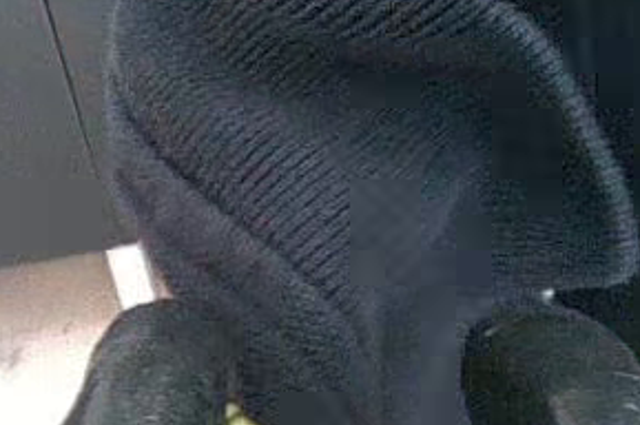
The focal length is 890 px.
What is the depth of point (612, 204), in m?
0.095
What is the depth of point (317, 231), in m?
0.088
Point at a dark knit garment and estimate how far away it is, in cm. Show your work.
Pixel: (359, 153)
Edge pixels: (207, 306), (590, 117)
Size in the image = sqrt((590 - 207)^2 + (306 - 117)^2) = 427 px
Real size ≈ 4.3 cm
Depth = focal length * real size / size in the image = 890 * 4.3 / 427 = 9.0 cm
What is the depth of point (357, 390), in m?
0.091
